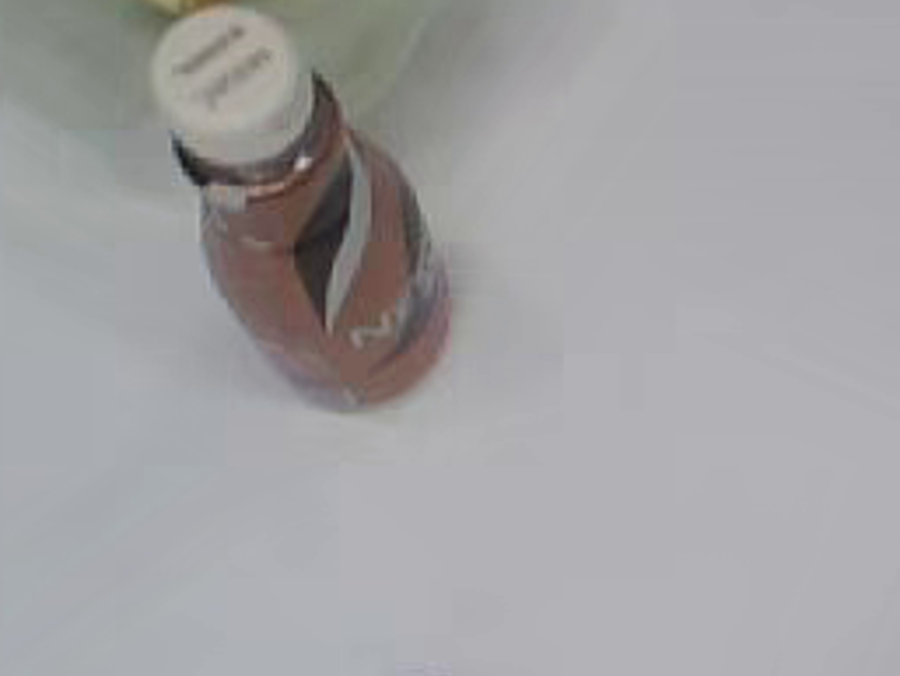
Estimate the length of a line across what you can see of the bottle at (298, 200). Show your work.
Real span: about 5.0 cm
Edge pixels: (209, 261), (378, 148)
Span in pixels = sqrt((378 - 209)^2 + (261 - 148)^2) = 203 px
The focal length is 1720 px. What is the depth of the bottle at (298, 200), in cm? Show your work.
Distance = focal length * real span / span in pixels = 1720 * 5.0 / 203 = 42.4 cm
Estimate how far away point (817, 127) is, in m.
0.539
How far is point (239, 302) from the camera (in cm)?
43.9
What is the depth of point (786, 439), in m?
0.506
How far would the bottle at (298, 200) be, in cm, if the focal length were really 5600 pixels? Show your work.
Distance = focal length * real span / span in pixels = 5600 * 5.0 / 203 = 137.9 cm
